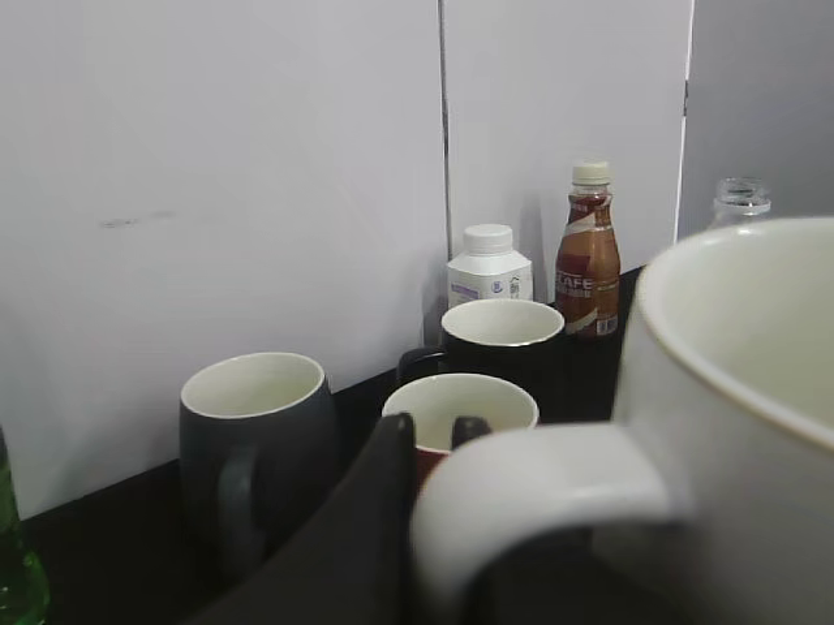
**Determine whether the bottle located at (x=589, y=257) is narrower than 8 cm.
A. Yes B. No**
A

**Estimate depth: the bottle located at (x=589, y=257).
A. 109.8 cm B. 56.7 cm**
B

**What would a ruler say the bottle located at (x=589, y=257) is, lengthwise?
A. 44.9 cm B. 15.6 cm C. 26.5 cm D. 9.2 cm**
B

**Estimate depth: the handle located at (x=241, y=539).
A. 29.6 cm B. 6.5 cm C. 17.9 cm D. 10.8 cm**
A

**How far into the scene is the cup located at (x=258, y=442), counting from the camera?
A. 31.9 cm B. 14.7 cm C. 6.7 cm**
A

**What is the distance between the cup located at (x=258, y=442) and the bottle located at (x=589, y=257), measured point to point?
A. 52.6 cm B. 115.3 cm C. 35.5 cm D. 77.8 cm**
C

